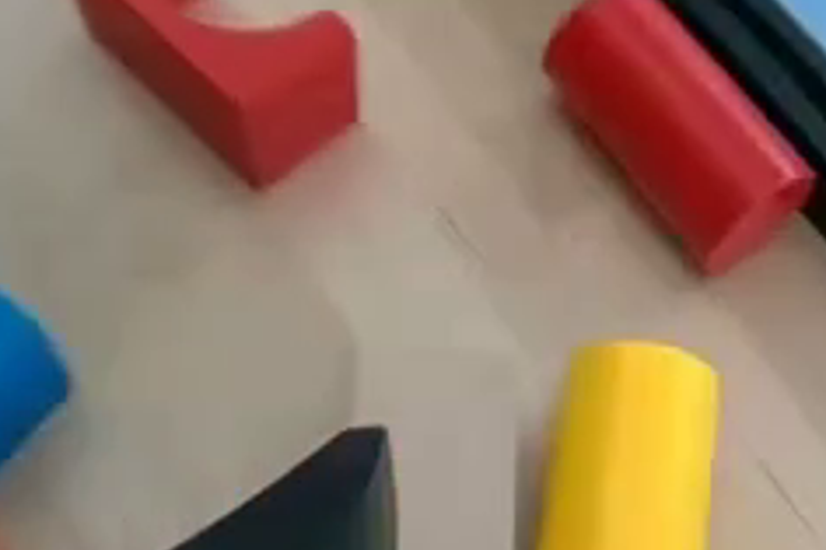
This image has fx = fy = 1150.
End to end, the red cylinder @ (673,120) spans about 2.5 in.
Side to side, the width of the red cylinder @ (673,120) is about 1.3 in.
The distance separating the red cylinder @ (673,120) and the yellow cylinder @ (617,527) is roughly 3.5 in.
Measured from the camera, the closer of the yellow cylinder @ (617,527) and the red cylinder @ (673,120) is the yellow cylinder.
